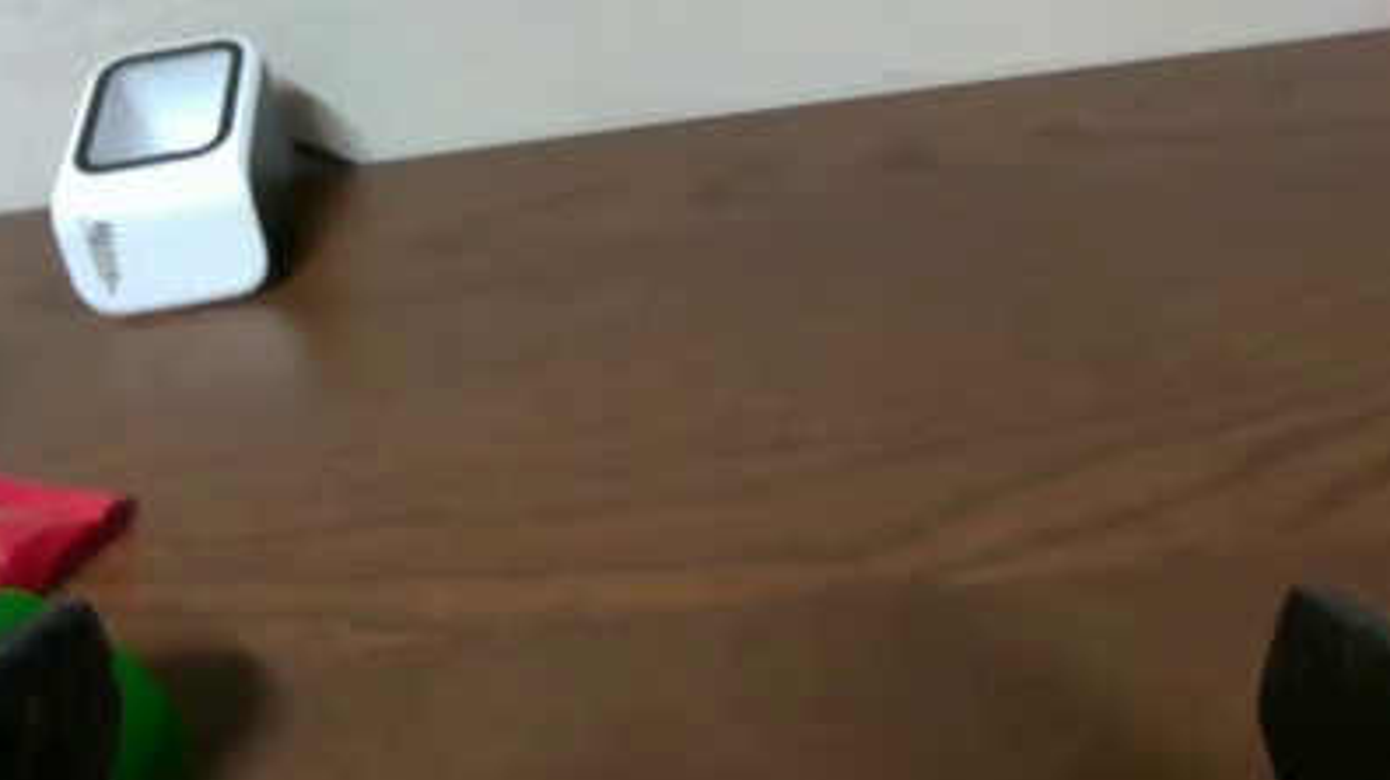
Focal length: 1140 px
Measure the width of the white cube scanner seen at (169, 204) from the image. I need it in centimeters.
10.1 cm wide.
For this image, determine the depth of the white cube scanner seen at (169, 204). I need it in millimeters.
About 482 mm.
